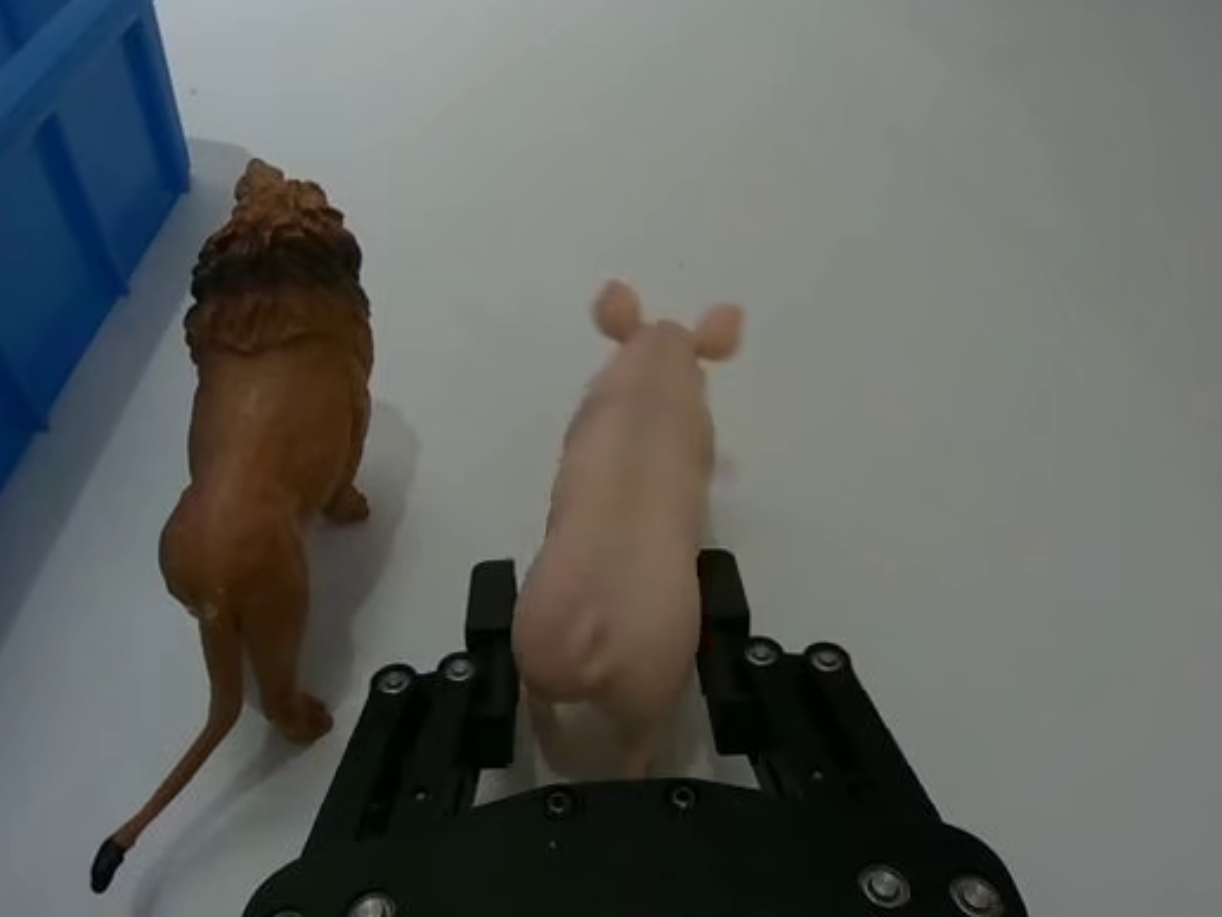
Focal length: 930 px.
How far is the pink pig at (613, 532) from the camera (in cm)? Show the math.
Physical size ~ 2.6 cm
Endpoints: (549, 519), (697, 549)
Apparent size = sqrt((697 - 549)**2 + (549 - 519)**2) = 151 px
Depth = focal length * physical size / apparent size = 930 * 2.6 / 151 = 16.0 cm
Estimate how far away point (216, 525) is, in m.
0.145
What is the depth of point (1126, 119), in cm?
35.9
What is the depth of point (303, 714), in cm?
16.7
